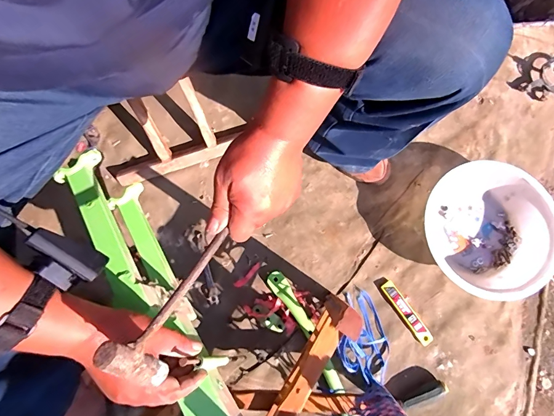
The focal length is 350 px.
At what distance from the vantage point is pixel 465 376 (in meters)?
0.65

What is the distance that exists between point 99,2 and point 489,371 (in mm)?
797

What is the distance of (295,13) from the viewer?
0.27 metres

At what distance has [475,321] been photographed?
659 millimetres

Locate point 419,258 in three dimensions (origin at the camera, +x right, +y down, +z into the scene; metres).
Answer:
(0.288, 0.102, 0.687)

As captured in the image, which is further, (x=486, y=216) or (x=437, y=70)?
(x=486, y=216)

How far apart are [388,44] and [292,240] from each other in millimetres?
471

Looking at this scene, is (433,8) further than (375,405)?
No

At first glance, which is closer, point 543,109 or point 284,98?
point 284,98

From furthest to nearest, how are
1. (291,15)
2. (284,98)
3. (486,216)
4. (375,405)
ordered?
(486,216) > (375,405) > (284,98) > (291,15)

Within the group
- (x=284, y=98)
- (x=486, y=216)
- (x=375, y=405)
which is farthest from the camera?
(x=486, y=216)

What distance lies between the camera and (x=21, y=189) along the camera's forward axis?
0.38 metres

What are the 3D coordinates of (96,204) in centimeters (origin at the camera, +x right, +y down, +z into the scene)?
(-24.7, -0.5, 49.4)

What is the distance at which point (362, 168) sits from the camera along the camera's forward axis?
2.202 feet

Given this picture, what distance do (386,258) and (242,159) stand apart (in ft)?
1.52

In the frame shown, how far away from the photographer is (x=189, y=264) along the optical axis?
28.32 inches

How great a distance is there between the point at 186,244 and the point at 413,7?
23.26 inches

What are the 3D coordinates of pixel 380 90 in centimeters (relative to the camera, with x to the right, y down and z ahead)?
(10.7, -12.1, 34.6)

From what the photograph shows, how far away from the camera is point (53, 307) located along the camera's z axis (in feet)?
1.06

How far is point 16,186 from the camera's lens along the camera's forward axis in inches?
14.52

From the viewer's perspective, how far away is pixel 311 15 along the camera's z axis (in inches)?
10.30

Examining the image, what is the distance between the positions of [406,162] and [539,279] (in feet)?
1.04

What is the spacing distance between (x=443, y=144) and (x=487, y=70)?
1.499 ft
